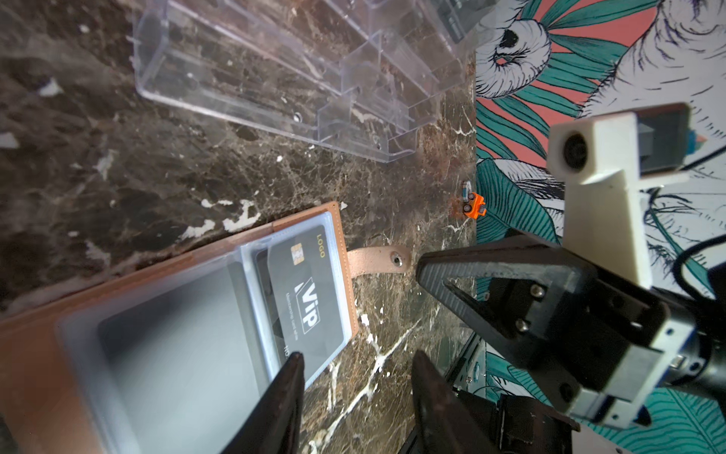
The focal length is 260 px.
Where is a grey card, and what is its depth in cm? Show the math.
Location: (298, 260)
Edge pixels: (294, 237), (320, 366)
Size in pixels = sqrt((320 - 294)^2 + (366 - 237)^2) = 132 px
Physical size ≈ 8.5 cm
Distance from the camera = focal length * physical size / size in pixels = 260 * 8.5 / 132 = 16.7 cm
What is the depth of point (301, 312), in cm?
15.8
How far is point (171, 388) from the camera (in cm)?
10.6
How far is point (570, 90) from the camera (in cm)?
53.4
